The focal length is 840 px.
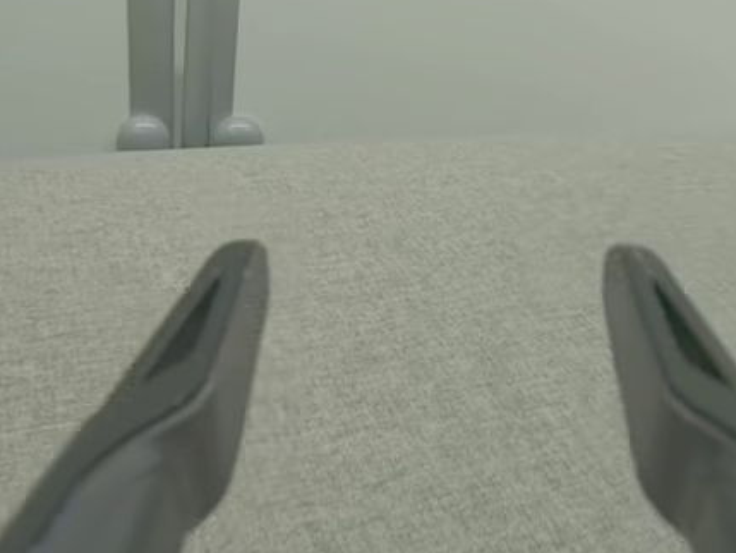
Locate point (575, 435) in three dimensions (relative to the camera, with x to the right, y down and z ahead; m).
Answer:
(0.056, 0.043, 0.228)

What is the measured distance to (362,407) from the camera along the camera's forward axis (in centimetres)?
22.6

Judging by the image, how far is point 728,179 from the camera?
39.5 cm

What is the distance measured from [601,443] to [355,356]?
7.2cm

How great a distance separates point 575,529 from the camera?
20.4 centimetres

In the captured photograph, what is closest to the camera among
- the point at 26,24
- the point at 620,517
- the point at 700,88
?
the point at 620,517

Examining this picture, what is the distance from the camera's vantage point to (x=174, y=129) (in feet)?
2.179

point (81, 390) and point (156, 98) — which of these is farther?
point (156, 98)

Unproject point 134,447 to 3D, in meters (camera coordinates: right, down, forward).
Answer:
(-0.020, 0.015, 0.076)

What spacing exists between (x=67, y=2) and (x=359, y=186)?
1.146 feet

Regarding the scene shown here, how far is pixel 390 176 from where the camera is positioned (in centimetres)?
35.3

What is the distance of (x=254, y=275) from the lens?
3.97 inches

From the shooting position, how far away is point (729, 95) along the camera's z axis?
85.3 cm

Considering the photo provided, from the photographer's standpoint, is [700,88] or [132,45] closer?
[132,45]

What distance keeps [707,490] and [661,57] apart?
2.596 feet

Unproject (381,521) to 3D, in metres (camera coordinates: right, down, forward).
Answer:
(0.003, 0.056, 0.198)

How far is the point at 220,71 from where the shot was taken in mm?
645

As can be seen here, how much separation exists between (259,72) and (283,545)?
519mm

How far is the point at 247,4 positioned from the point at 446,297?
421 mm

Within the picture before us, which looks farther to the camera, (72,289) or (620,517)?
(72,289)

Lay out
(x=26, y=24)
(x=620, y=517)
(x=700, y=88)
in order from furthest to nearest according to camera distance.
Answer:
(x=700, y=88) > (x=26, y=24) > (x=620, y=517)

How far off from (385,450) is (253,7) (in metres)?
0.484

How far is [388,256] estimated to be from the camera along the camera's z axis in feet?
0.949
